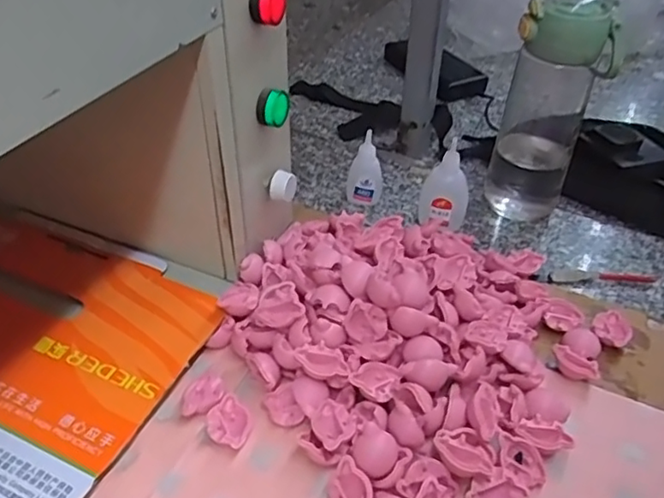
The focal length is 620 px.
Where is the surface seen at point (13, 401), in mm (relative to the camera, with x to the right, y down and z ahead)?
(-211, 101, 408)

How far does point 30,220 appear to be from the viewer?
1.786 ft

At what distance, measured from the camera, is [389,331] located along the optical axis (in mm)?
427

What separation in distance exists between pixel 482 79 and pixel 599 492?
513 mm

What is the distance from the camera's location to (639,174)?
0.610m

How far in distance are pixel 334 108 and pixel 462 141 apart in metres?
0.164

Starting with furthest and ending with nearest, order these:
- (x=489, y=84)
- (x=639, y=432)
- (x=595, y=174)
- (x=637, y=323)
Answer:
1. (x=489, y=84)
2. (x=595, y=174)
3. (x=637, y=323)
4. (x=639, y=432)

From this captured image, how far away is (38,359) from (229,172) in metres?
0.189

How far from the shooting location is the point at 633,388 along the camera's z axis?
1.464ft

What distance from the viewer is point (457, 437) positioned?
389 millimetres

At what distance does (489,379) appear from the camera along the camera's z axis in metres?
0.438

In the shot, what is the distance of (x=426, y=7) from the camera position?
0.557m

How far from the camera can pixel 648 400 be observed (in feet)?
1.442

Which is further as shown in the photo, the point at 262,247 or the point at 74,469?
the point at 262,247

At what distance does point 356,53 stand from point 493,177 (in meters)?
0.345

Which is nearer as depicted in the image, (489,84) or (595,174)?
(595,174)

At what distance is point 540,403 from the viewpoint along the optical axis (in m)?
0.427

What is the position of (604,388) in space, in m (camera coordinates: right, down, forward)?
(0.196, 0.101, 0.445)

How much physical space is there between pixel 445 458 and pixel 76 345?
0.268 m

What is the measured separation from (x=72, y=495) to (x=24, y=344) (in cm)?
13.4

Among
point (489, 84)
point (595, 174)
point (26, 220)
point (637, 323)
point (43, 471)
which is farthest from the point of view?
point (489, 84)

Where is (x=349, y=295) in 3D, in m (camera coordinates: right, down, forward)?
(0.012, 0.033, 0.434)

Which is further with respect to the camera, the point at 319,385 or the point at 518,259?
the point at 518,259
